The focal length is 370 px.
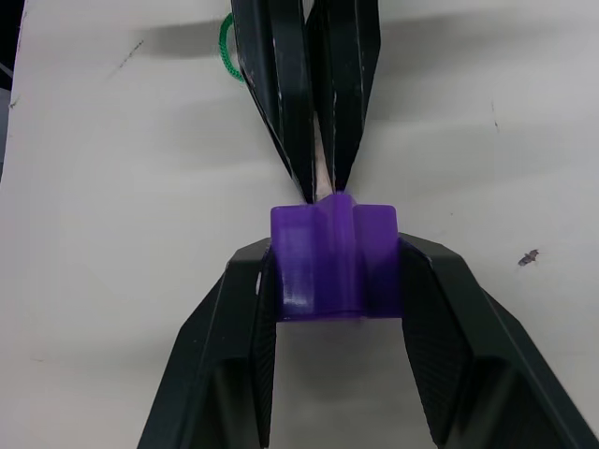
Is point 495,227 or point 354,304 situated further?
point 495,227

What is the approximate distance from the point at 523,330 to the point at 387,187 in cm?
6.3

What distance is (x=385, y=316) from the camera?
84 millimetres

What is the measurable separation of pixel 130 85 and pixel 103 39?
2.6cm

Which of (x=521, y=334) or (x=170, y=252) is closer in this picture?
(x=521, y=334)

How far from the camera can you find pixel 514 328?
0.062 meters

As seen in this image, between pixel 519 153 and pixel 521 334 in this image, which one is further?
pixel 519 153

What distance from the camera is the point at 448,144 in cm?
12.2

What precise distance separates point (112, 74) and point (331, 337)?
4.77 inches

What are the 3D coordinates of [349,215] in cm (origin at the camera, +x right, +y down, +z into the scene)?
(1.1, -0.1, 8.4)

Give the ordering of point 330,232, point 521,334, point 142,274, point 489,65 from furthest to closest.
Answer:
1. point 489,65
2. point 142,274
3. point 330,232
4. point 521,334

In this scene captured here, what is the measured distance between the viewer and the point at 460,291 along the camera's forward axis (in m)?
0.066

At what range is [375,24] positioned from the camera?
9.4 centimetres

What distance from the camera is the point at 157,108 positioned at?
129 millimetres

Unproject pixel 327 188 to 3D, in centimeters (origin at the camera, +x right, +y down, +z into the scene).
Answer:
(0.7, -0.9, 9.8)

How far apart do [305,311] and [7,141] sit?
0.399ft

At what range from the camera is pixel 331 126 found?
0.093 meters

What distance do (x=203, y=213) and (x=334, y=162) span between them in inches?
1.82

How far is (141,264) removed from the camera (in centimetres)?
11.0

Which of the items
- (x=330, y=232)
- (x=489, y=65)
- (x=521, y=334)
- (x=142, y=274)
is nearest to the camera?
(x=521, y=334)

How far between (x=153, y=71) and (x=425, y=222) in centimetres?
11.0

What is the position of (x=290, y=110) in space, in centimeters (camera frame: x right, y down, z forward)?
(-0.2, -2.7, 9.0)

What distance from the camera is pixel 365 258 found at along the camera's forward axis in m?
0.087
